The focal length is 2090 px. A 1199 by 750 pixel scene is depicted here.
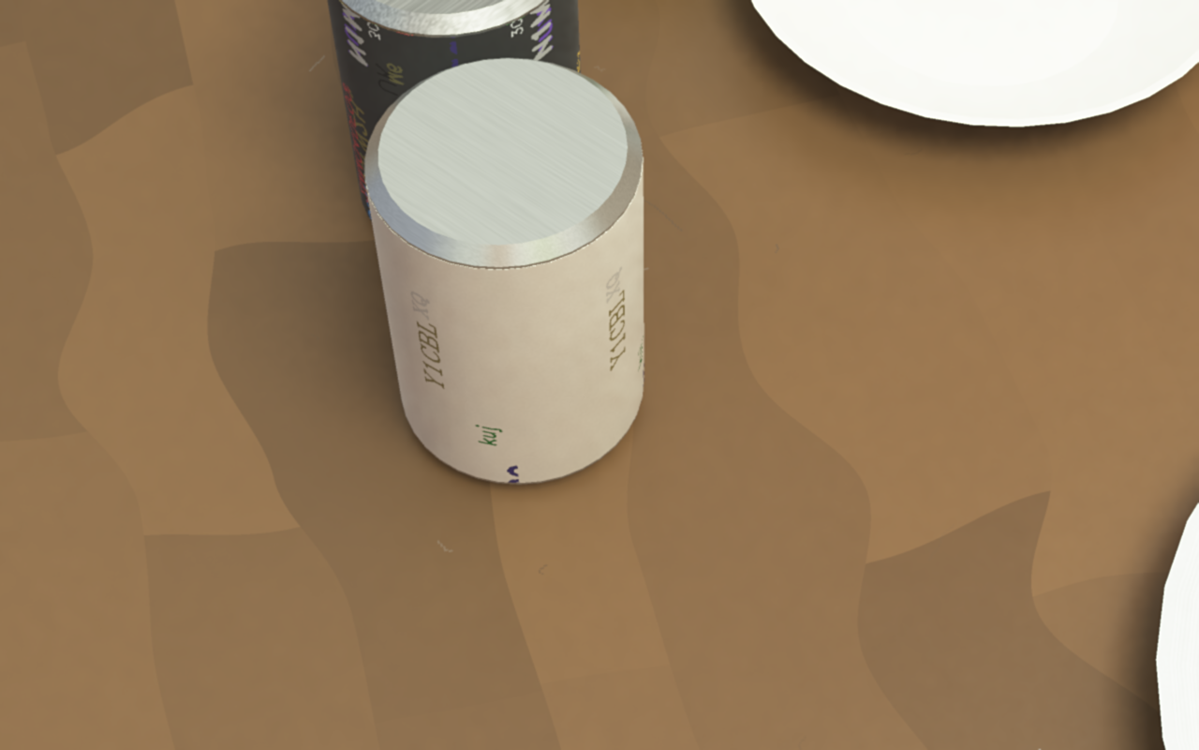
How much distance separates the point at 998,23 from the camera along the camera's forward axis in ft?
2.372

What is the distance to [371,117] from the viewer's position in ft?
2.045

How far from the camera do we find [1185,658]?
557 mm

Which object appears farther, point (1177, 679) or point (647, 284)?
point (647, 284)

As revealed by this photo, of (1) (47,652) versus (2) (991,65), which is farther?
(2) (991,65)

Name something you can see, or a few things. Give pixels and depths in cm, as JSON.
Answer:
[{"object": "can", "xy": [511, 265], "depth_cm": 53.3}]

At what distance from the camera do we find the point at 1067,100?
2.247 ft

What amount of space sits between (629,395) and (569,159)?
91mm

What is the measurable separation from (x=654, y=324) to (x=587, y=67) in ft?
0.373

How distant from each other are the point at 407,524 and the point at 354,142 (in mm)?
124

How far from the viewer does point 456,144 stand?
0.552m

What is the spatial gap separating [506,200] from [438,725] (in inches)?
5.79

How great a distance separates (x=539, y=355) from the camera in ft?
1.854

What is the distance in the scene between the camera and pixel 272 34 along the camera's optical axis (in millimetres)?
733

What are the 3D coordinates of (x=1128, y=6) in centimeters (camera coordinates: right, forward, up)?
(18.4, 72.5, 12.8)

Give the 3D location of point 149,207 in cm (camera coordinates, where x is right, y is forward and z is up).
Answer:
(-14.8, 68.7, 5.5)

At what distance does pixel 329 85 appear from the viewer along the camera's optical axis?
717mm

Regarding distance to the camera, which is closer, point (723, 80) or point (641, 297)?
point (641, 297)
